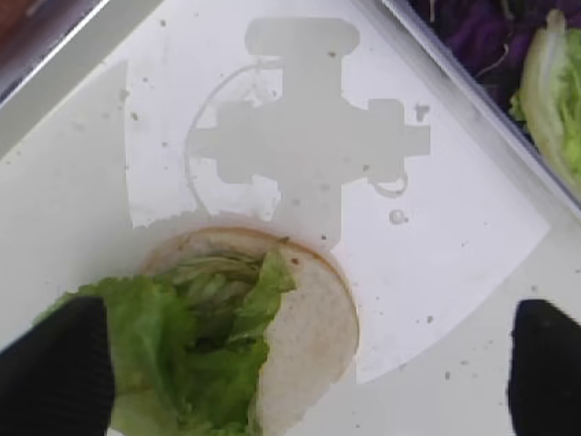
Question: I want the depth gap: how far behind the point at (520, 376) is the point at (134, 258), in mm? Digits only.
Answer: 149

